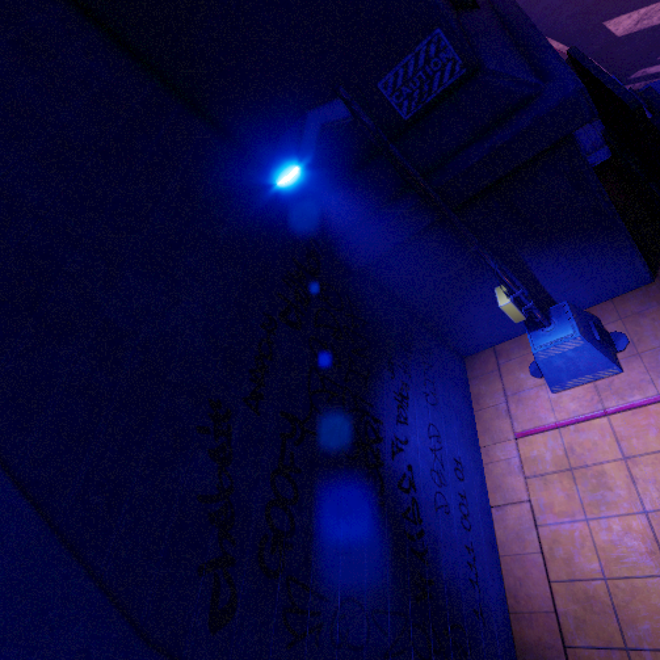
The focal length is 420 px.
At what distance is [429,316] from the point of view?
7.86 metres

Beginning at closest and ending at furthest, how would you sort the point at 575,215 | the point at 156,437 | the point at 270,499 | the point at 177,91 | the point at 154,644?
the point at 154,644 → the point at 156,437 → the point at 270,499 → the point at 177,91 → the point at 575,215

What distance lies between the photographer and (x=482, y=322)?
7881mm

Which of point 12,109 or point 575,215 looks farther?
point 575,215

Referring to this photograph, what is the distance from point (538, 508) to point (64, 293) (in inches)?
267

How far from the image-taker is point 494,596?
597 centimetres

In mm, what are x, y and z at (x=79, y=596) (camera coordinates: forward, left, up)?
(2350, 1403, -1485)

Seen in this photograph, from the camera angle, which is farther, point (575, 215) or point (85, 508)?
point (575, 215)

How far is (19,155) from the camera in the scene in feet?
11.3

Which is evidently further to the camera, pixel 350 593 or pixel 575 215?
pixel 575 215

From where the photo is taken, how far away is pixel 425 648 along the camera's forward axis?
4607mm

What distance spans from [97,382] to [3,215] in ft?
4.88

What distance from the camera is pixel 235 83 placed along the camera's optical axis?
525 centimetres

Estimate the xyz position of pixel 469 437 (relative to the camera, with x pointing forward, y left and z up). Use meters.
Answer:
(7.43, -2.41, -1.86)

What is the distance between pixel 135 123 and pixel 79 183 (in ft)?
4.19

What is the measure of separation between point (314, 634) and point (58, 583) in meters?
2.31

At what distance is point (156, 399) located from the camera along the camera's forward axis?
349 centimetres

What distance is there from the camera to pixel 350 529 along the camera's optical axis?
4.51 m

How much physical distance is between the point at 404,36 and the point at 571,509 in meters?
6.61

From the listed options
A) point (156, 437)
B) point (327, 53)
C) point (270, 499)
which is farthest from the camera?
point (327, 53)

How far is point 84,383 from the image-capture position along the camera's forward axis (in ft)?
10.2

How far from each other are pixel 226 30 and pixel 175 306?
3.39 metres

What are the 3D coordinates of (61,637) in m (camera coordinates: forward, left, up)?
(2.23, 1.43, -1.62)
